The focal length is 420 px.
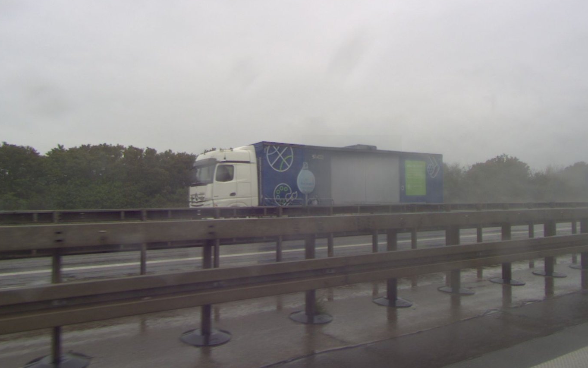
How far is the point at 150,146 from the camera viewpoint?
2885cm

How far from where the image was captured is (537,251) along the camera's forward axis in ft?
22.7

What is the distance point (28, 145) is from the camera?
24.6 metres

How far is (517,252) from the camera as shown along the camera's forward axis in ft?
22.2

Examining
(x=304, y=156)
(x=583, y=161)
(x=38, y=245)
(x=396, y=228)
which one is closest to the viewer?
(x=38, y=245)

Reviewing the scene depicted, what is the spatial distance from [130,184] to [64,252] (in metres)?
25.5

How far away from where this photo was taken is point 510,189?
174 feet

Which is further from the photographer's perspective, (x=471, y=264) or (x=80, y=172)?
(x=80, y=172)

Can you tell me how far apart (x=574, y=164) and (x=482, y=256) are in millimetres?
71254

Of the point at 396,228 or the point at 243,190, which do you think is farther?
the point at 243,190

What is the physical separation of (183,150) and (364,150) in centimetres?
1417

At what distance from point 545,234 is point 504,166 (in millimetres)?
52663

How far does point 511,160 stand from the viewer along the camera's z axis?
54.2 metres

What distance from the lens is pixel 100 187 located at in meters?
25.3

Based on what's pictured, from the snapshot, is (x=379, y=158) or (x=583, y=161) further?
(x=583, y=161)

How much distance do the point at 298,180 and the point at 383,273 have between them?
16535mm

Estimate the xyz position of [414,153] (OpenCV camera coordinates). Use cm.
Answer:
(732, -178, 2687)

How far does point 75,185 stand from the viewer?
2481 centimetres

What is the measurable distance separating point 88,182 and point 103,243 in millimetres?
24558

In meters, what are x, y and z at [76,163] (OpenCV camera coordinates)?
(-13.28, -1.23, 24.80)

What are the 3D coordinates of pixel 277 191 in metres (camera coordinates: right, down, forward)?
(-0.84, 0.38, 20.76)

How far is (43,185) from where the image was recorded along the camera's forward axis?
24.0 m

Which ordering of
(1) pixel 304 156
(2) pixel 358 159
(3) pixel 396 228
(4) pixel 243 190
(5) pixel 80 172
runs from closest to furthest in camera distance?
1. (3) pixel 396 228
2. (4) pixel 243 190
3. (1) pixel 304 156
4. (2) pixel 358 159
5. (5) pixel 80 172
